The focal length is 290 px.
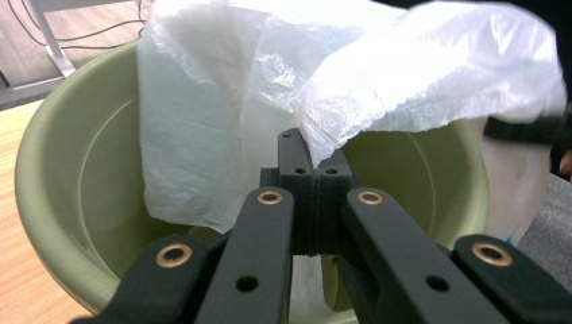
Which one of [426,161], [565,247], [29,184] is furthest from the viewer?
[565,247]

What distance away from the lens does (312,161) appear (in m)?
0.094

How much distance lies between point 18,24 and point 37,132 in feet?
7.970

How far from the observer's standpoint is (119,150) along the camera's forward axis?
181 mm

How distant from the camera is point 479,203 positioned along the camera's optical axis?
13.4 cm

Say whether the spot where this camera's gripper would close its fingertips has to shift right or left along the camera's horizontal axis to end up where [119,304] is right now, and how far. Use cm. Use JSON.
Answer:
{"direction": "left", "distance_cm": 3.4}

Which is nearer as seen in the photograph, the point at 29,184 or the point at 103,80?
the point at 29,184

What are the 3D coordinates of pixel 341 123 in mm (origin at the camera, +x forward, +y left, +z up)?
(102, -20, 13)

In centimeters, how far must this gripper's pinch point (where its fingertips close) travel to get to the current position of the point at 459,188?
9.7

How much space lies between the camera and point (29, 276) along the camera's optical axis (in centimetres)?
26.7

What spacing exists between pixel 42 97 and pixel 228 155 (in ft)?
5.519

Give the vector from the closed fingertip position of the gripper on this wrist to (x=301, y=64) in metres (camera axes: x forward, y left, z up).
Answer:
(0.049, -0.004, 0.048)

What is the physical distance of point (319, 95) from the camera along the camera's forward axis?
4.31 inches

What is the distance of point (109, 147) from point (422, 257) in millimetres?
177

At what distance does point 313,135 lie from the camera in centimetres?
10.1

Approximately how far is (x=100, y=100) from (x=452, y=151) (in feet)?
0.664

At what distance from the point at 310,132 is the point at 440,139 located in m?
0.109

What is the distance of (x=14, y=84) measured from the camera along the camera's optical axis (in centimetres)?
140.6

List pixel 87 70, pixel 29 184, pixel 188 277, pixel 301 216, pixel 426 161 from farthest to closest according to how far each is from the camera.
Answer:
pixel 426 161 > pixel 87 70 > pixel 29 184 > pixel 301 216 > pixel 188 277

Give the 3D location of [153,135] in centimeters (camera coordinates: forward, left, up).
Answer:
(17.5, 8.0, 1.6)

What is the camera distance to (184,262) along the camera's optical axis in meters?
0.058

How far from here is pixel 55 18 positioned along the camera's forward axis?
6.369 feet

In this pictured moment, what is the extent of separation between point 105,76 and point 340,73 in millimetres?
137

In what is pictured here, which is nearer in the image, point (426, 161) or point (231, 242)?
point (231, 242)

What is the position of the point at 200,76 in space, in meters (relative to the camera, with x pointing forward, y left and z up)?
(0.171, 0.050, 0.050)

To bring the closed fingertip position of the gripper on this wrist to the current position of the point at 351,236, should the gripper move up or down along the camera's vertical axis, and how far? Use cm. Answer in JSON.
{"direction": "down", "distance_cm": 2.5}

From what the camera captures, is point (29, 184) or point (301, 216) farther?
point (29, 184)
